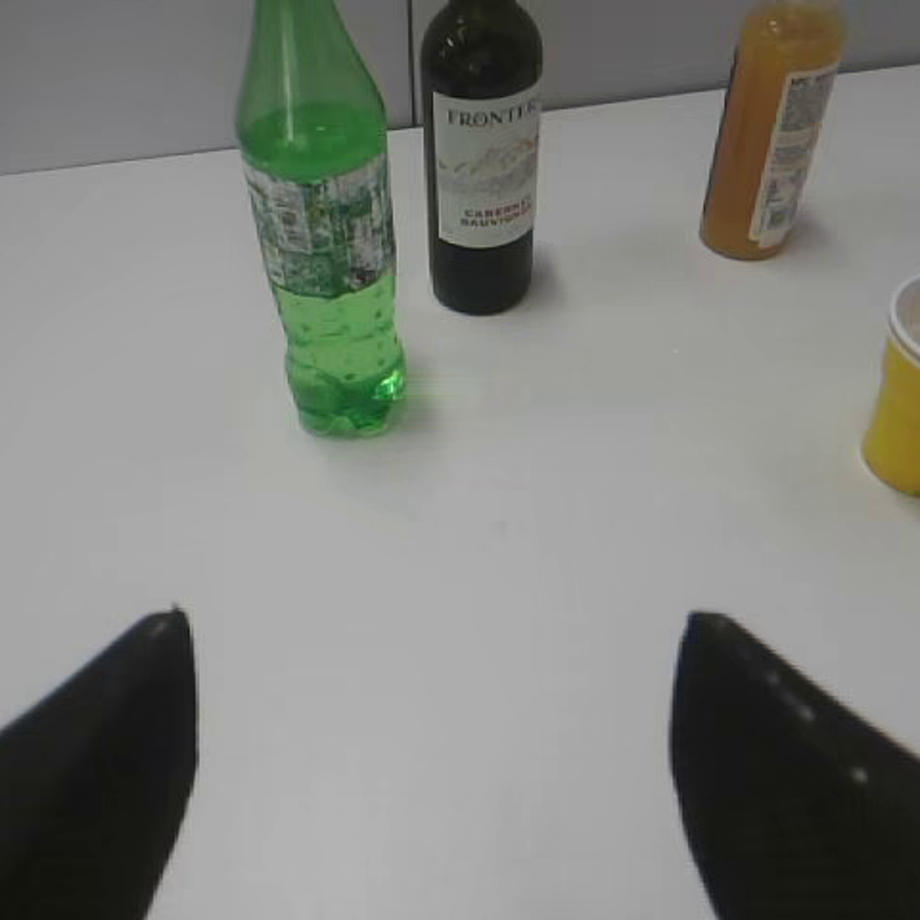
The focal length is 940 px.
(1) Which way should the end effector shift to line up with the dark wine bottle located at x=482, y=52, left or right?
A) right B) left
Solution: A)
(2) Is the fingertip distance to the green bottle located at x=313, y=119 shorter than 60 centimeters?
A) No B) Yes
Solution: B)
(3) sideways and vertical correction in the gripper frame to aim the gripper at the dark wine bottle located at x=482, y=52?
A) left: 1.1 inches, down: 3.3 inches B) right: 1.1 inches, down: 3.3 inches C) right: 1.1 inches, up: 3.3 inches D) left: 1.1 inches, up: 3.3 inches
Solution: C)
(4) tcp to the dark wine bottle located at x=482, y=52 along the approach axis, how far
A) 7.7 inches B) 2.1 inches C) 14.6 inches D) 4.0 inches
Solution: C)
